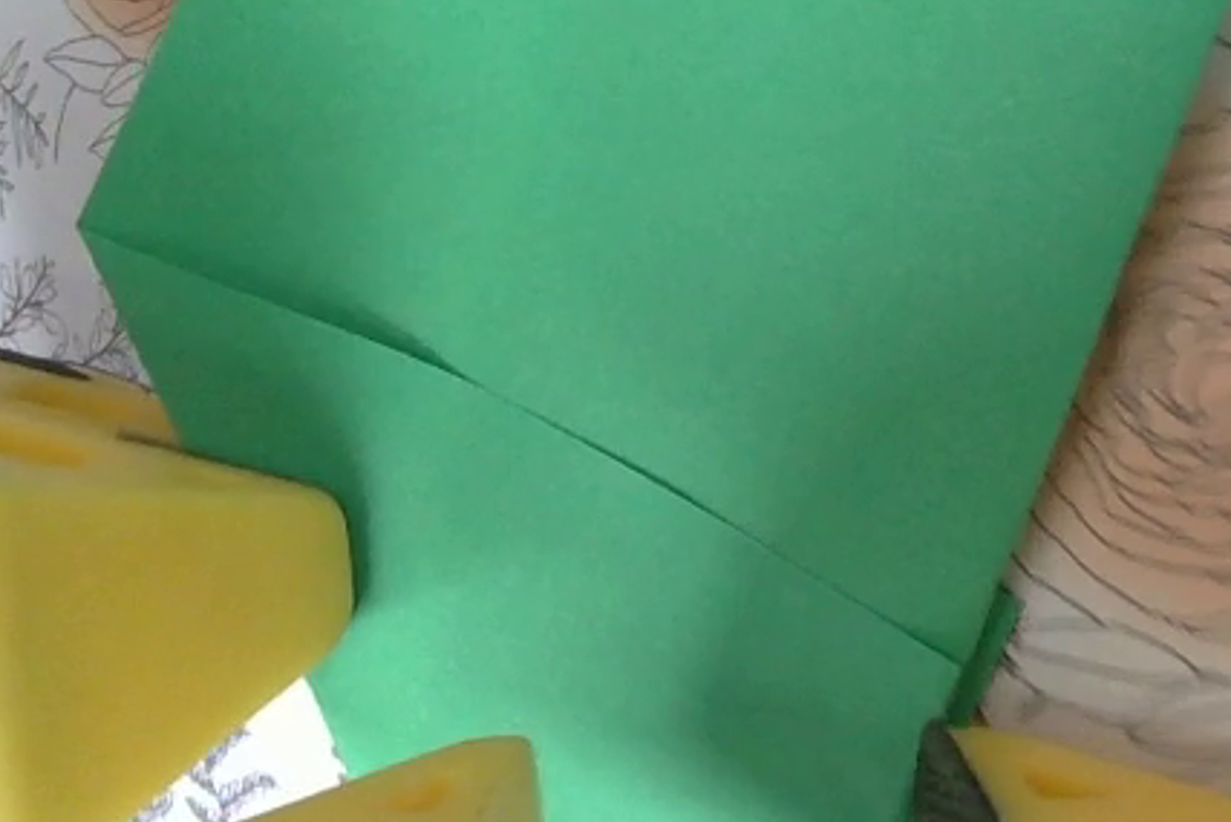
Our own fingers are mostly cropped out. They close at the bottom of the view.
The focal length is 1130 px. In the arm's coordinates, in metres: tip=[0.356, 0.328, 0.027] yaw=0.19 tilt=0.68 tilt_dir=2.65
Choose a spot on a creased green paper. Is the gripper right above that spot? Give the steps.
Creased green paper: at (716, 154)
Spot straight below the gripper: (781, 752)
Offset right in the picture ≈ -0.003 m
Offset up in the picture ≈ 0.053 m
Picture right, in the arm's axes = (cos(yaw), sin(yaw)) = (cos(0.19), sin(0.19)) = (0.982, 0.189)
Picture up, in the arm's axes = (-sin(yaw), cos(yaw)) = (-0.189, 0.982)
Move = offset right × picture right + offset up × picture up = -0.003 × (0.982, 0.189) + 0.053 × (-0.189, 0.982) = (-0.013, 0.051) m
Target = tip + move = (0.356, 0.328) + (-0.013, 0.051) = (0.343, 0.379) m
Length of the move = √((-0.013)² + 0.051²) = 0.053 m
Lined up (within 0.02 m)? 0.053 ≥ 0.02, so no
